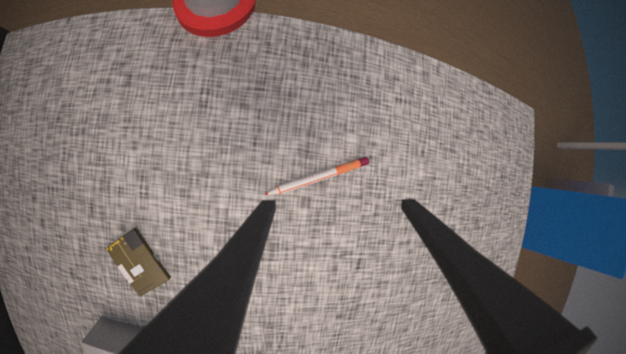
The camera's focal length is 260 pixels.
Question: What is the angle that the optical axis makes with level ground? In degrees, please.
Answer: 75°

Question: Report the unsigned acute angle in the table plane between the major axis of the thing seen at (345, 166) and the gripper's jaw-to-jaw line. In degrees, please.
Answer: 17°

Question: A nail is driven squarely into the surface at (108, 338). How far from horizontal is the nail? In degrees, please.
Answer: 0°

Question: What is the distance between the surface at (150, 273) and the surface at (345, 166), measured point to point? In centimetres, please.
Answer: 23.5 cm

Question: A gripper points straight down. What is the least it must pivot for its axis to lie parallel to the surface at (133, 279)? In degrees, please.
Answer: 90°

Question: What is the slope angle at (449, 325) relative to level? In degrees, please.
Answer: 0°

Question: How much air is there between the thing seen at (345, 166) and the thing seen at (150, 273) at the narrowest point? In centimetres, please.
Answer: 13.6 cm

